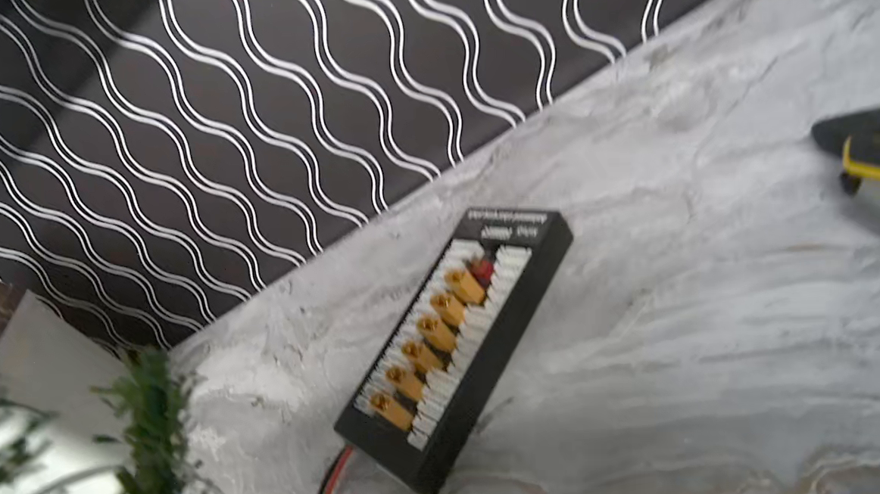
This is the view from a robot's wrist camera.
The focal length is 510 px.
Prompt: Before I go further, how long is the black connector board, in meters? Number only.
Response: 0.142

